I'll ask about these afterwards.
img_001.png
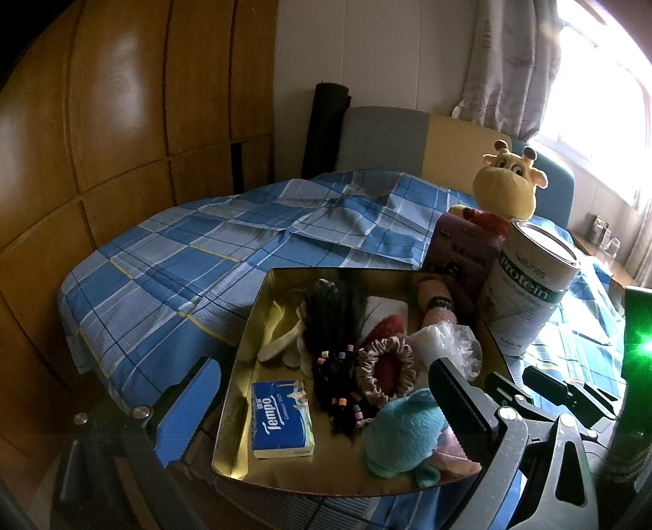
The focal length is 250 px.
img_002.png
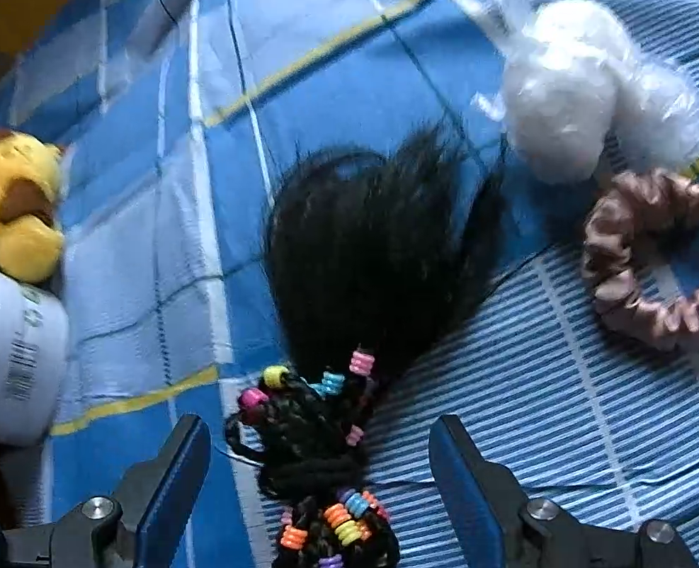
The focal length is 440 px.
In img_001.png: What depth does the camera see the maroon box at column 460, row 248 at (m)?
0.333 metres

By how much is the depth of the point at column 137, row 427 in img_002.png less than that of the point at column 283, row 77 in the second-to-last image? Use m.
0.869 metres

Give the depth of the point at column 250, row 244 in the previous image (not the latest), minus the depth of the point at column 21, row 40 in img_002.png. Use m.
-0.086 metres

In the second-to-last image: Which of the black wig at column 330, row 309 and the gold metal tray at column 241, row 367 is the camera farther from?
The black wig

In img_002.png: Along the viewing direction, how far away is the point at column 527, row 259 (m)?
0.143 metres

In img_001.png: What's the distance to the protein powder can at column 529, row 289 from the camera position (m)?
0.231 metres

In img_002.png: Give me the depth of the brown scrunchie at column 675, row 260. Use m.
0.118 metres

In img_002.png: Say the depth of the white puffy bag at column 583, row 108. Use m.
0.112 metres

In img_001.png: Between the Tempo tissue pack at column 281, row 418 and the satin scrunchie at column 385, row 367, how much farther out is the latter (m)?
0.030 metres

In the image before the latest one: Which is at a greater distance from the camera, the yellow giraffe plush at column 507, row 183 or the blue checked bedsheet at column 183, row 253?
The blue checked bedsheet

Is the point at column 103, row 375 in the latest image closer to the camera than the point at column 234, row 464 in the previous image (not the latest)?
No

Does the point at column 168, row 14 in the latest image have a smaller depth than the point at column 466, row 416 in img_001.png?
No

